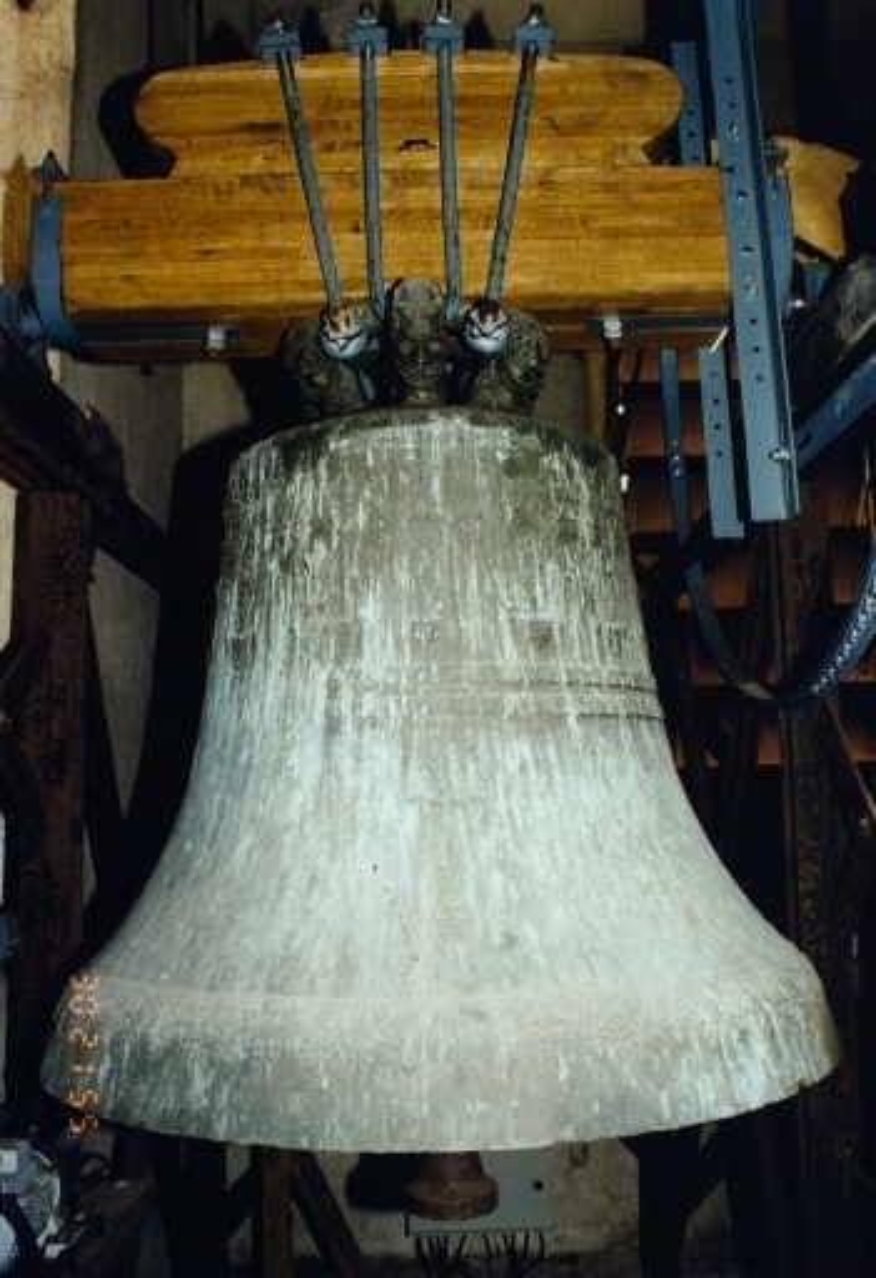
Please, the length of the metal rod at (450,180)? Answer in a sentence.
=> I'd say 0.42 m.
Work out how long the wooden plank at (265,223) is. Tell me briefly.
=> Best guess, 1.07 m.
